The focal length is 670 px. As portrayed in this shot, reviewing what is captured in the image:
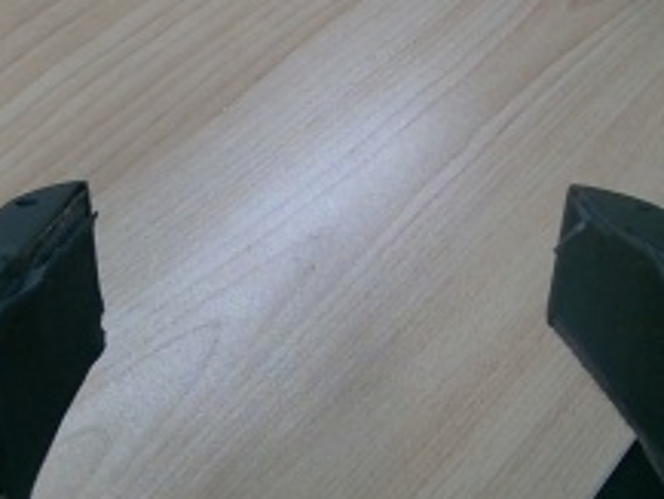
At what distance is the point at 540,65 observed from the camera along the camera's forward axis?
0.784 feet

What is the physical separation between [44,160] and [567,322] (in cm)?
16.2

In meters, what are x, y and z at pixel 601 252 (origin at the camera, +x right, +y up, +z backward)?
(0.037, 0.000, -0.095)

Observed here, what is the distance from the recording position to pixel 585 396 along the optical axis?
0.189 meters

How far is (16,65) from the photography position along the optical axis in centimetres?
21.4

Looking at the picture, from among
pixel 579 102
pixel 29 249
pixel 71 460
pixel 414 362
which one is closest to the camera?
pixel 29 249

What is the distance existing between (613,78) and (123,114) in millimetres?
170

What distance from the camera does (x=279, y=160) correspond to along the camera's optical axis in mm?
210

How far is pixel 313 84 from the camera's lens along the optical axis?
225mm

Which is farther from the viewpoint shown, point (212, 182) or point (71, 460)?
point (212, 182)

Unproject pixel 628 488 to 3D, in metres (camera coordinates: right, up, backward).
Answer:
(0.076, -0.062, -0.178)

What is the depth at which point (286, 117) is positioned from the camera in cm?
21.7

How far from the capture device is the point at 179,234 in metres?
0.195

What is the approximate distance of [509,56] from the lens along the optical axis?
23.9 centimetres

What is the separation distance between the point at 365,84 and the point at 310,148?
33 mm

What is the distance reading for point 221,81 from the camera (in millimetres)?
221

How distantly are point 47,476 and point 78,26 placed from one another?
150mm

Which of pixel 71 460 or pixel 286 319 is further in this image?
pixel 286 319

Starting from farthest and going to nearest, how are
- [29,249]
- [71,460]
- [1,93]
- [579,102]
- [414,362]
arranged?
[579,102], [1,93], [414,362], [71,460], [29,249]

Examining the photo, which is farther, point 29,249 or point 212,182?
point 212,182

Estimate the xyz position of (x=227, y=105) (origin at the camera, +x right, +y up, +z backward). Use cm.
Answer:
(-3.5, 4.8, -21.7)

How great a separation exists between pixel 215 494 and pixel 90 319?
0.261 feet

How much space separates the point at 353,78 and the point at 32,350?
168 millimetres
